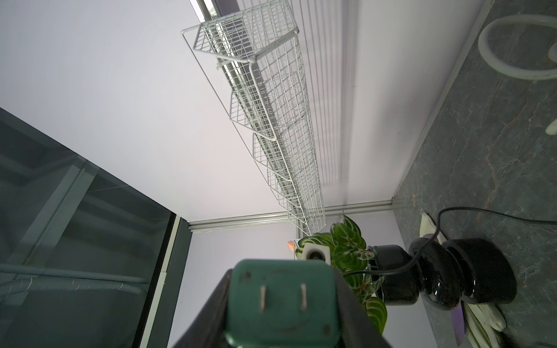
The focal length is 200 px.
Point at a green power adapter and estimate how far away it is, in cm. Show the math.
Location: (281, 312)
Opposite edges: (227, 303), (336, 303)
Size in pixels = 336 - 227 = 109 px
True size ~ 3.9 cm
Distance = focal length * true size / size in pixels = 200 * 3.9 / 109 = 7.2 cm
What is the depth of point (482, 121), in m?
0.299
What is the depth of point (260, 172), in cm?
61.3
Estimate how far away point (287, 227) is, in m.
0.869
